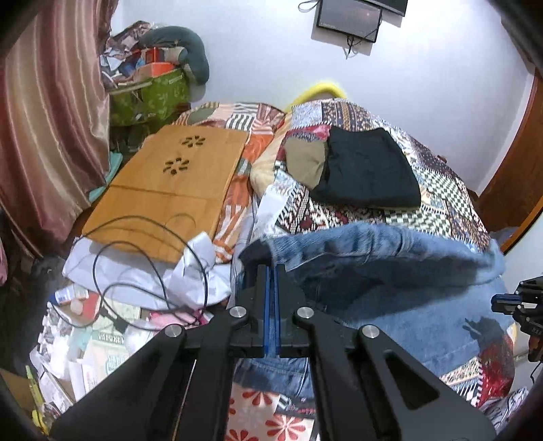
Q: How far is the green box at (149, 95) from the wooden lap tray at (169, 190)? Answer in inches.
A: They're about 36.9 inches apart.
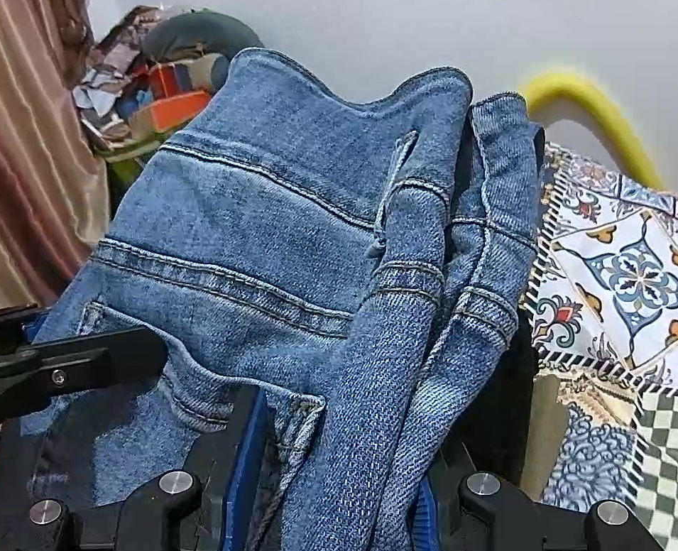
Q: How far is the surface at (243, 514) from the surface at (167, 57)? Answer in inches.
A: They're about 61.4 inches apart.
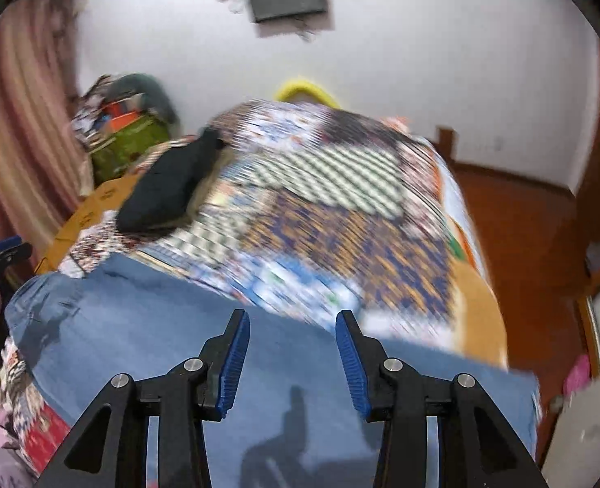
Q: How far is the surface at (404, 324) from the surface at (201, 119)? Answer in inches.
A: They're about 68.9 inches apart.
